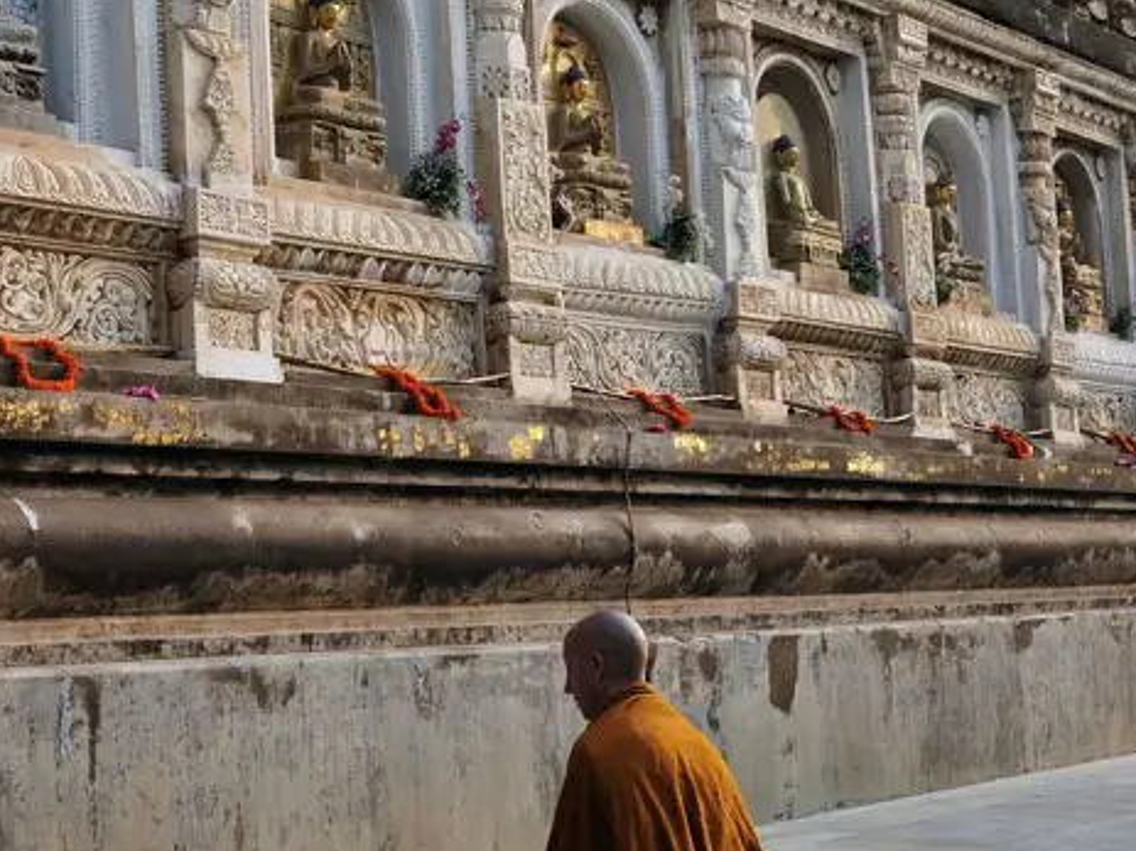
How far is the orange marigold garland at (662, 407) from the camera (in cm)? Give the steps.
Opposite edges: (634, 387), (687, 429)
Real size: about 35.8 cm
Size in the image = sqrt((687 - 634)^2 + (429 - 387)^2) = 68 px
Focal length: about 2230 px
Distance from the camera = focal length * real size / size in the image = 2230 * 35.8 / 68 = 1174.0 cm
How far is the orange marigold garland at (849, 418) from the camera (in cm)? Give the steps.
Opposite edges: (823, 414), (875, 426)
Real size: about 32.2 cm
Size in the image = sqrt((875 - 823)^2 + (426 - 414)^2) = 53 px
Distance from the camera = focal length * real size / size in the image = 2230 * 32.2 / 53 = 1354.8 cm
